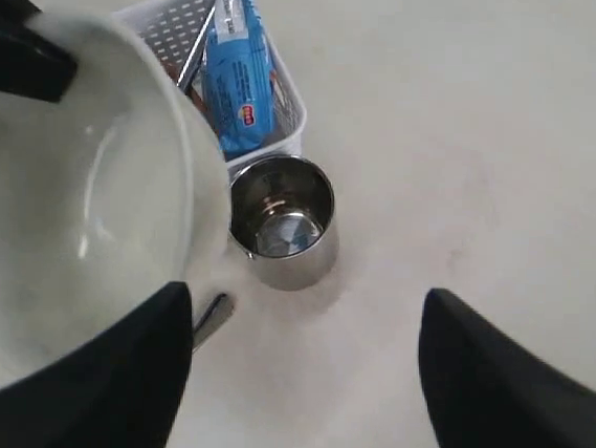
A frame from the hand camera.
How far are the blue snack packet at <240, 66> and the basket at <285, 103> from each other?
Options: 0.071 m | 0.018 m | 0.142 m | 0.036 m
0.036 m
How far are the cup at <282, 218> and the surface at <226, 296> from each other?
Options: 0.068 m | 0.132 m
0.068 m
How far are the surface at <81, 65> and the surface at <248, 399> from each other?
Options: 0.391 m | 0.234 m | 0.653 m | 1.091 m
0.234 m
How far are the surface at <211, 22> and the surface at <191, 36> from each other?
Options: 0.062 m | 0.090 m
0.062 m
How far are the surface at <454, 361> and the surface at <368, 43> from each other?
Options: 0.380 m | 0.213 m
0.380 m
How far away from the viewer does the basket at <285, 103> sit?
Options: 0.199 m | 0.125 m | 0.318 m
0.318 m
